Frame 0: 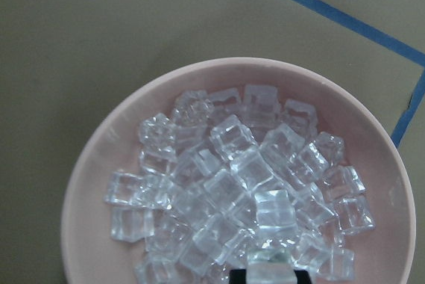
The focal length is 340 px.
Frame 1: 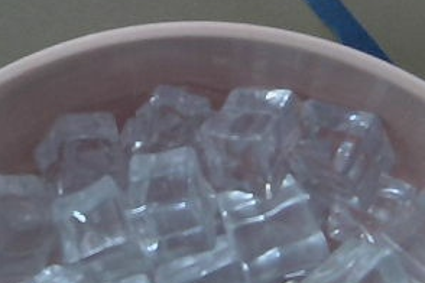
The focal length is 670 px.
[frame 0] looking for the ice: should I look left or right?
Right.

